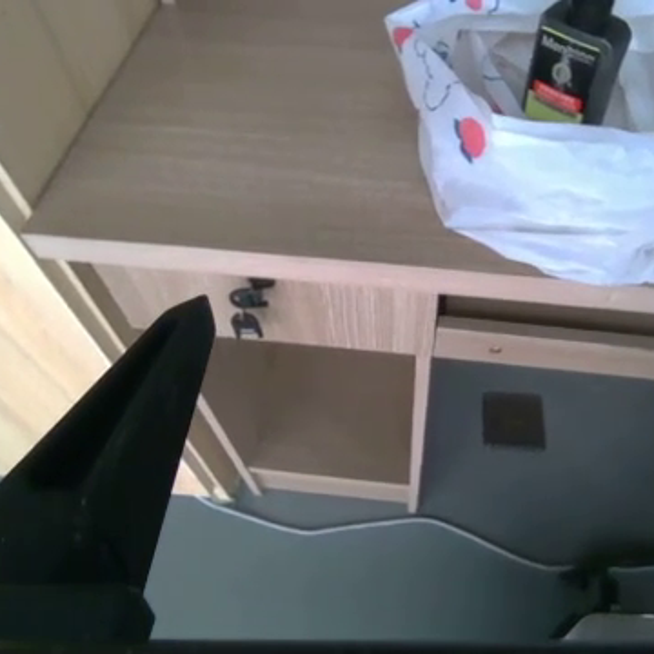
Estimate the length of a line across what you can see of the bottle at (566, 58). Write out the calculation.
Physical size ~ 6.4 cm
Edges: (532, 51), (617, 70)
Size in pixels = sqrt((617 - 532)**2 + (70 - 51)**2) = 87 px
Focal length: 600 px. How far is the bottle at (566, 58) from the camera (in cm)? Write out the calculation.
Depth = focal length * physical size / size in pixels = 600 * 6.4 / 87 = 44.1 cm
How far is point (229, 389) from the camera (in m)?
0.821
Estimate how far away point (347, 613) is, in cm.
95.6
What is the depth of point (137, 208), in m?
0.459
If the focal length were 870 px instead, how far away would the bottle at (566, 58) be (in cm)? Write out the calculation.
Depth = focal length * physical size / size in pixels = 870 * 6.4 / 87 = 64.0 cm
